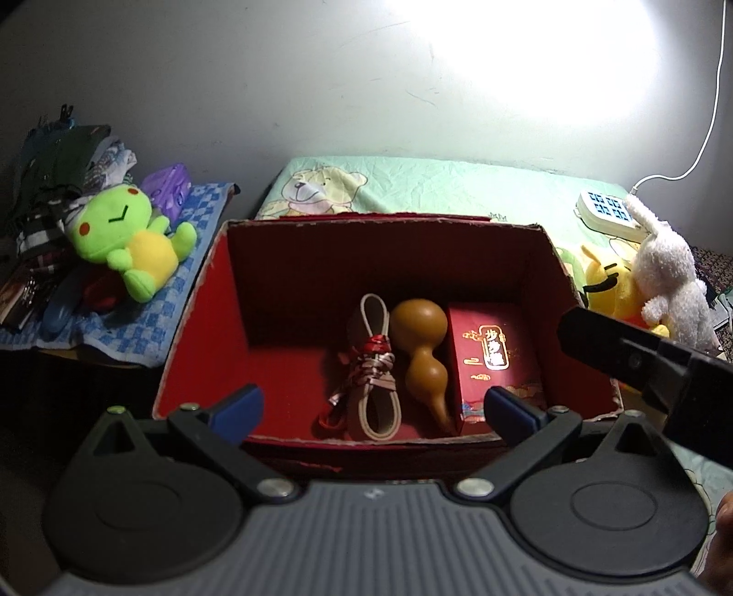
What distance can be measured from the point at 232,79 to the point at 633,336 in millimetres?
700

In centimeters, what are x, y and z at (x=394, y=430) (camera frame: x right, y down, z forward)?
(1.3, 9.9, 25.6)

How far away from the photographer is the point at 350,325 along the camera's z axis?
1.033ft

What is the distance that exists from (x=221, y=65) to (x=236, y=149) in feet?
0.62

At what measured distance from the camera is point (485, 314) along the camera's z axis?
0.32 m

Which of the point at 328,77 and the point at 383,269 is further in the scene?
the point at 328,77

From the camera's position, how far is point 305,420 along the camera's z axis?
288 millimetres

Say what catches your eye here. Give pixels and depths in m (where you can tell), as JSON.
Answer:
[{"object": "power strip", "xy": [605, 211], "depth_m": 0.487}, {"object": "brown gourd", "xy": [424, 353], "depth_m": 0.299}, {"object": "green frog plush", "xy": [128, 239], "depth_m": 0.354}, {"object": "blue checked cloth", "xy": [183, 294]}, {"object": "white rabbit plush", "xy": [664, 280], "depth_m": 0.234}, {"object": "red cardboard box", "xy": [284, 275], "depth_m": 0.313}]

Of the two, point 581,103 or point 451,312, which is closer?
point 451,312

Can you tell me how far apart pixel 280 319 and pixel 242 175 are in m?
0.47

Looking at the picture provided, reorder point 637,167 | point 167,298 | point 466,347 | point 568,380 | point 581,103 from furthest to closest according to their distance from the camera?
point 637,167 > point 581,103 > point 167,298 > point 466,347 > point 568,380

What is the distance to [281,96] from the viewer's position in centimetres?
53.8

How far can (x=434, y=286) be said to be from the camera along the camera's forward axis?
1.081 feet

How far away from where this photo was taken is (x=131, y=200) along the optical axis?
360 mm

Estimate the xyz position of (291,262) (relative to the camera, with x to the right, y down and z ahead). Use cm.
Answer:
(-7.9, -3.9, 30.3)

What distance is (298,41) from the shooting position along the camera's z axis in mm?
455

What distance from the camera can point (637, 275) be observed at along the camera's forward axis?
0.864ft

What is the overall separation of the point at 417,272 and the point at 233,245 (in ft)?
0.56
